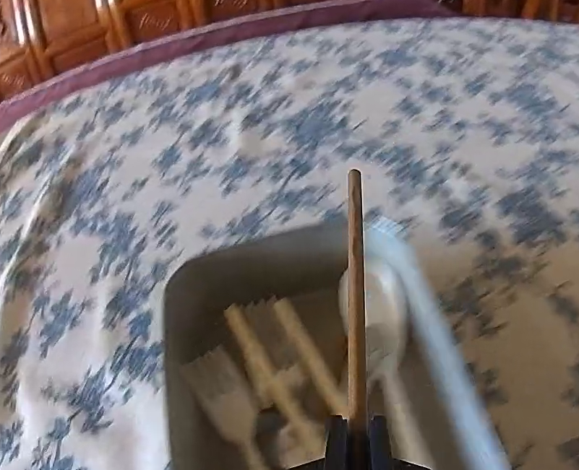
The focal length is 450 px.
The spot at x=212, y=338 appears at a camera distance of 0.23 m.
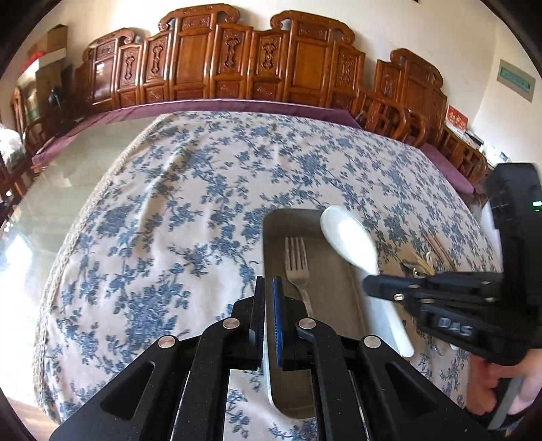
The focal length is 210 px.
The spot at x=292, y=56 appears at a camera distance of 0.90 m.
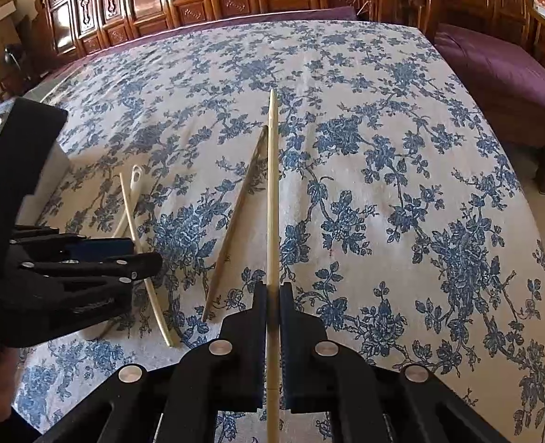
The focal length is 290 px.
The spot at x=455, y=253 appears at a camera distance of 0.19 m.
